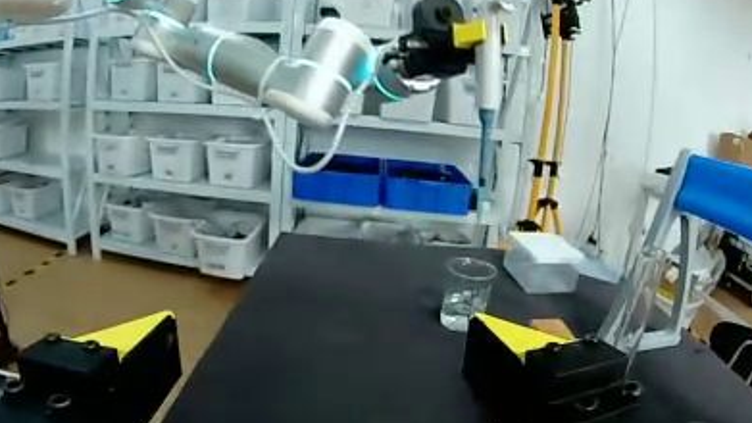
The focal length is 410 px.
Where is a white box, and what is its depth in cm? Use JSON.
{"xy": [237, 164], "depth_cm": 202.2}
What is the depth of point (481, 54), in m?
0.403
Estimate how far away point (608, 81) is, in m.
2.180
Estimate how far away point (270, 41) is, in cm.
214.3
